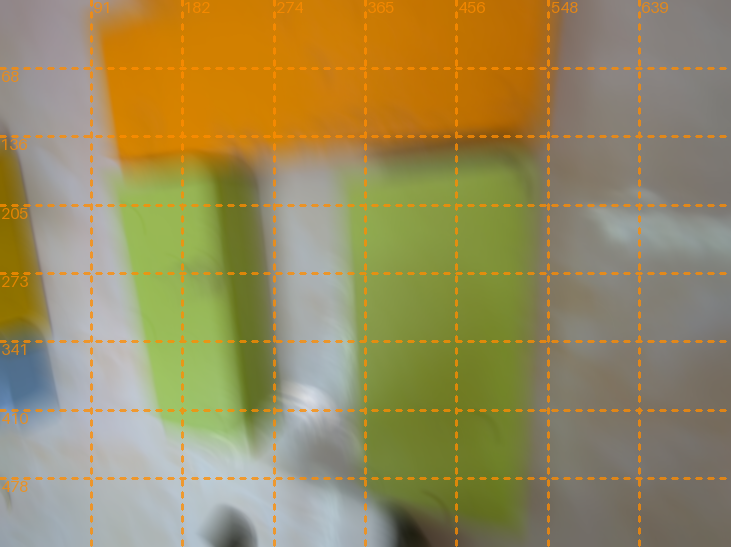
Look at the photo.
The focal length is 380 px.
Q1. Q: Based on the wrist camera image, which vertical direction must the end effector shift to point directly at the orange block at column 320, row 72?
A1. Up

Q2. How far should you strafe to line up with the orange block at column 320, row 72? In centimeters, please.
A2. Right 0.1 cm

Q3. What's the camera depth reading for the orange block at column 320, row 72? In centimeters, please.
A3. 6.4 cm

